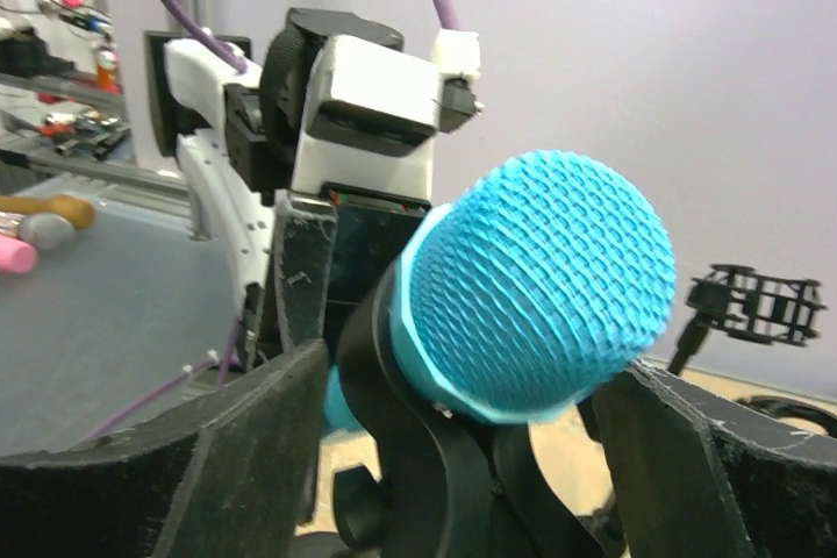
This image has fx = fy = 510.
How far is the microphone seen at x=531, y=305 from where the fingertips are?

6.9 cm

